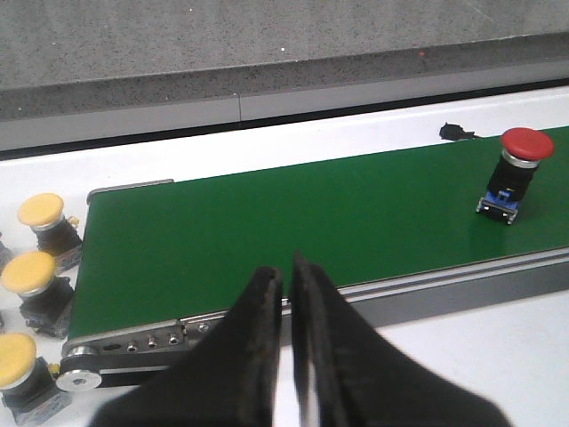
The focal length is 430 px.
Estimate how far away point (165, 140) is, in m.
0.584
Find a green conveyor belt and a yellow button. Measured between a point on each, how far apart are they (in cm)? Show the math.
Green conveyor belt: at (172, 251), depth ~ 36.0 cm
Yellow button: at (42, 209), depth ~ 39.0 cm
Difference in the image plane ~ 12.7 cm
Depth difference = 39.0 - 36.0 = 3.0 cm
Distance = sqrt(difference in the image plane**2 + depth difference**2) = sqrt(12.7**2 + 3.0**2) = 13.0 cm
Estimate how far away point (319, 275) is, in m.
0.110
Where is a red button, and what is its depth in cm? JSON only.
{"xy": [528, 144], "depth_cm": 33.5}
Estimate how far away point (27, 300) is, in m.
0.347
